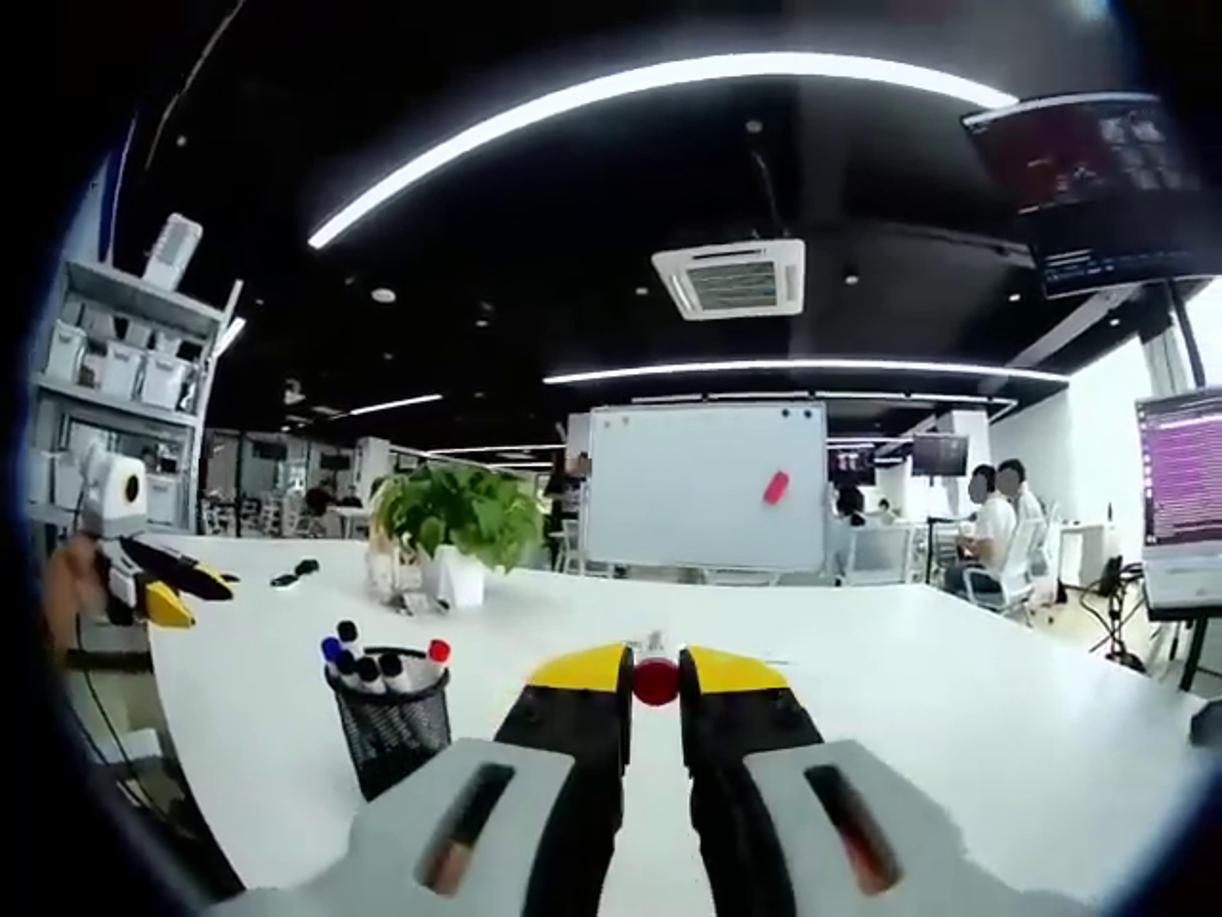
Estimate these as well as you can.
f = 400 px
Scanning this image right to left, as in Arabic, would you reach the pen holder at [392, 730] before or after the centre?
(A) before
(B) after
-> B
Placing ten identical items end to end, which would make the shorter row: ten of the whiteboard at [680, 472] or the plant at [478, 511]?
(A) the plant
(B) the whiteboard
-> A
